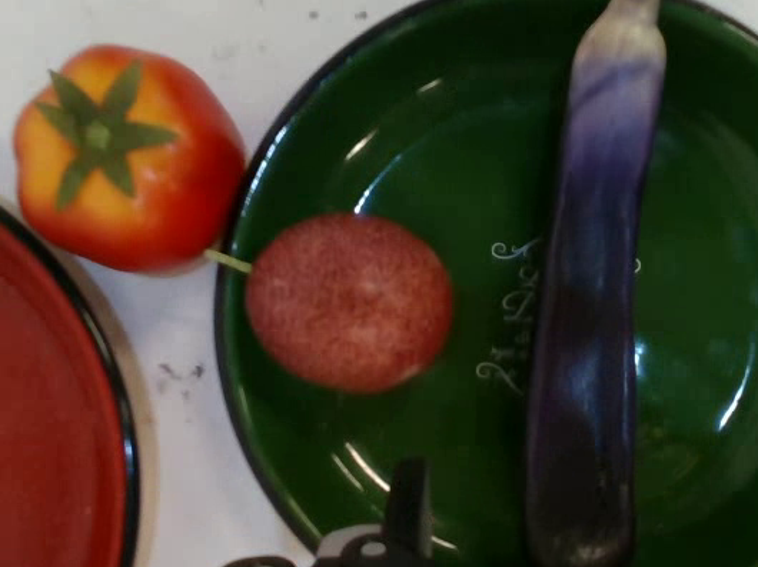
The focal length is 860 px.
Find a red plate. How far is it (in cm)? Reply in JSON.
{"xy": [59, 490], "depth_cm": 32.5}
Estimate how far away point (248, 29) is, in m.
0.33
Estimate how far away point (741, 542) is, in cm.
29.1
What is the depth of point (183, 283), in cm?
32.9
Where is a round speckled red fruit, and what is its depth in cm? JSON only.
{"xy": [348, 302], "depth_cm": 26.4}
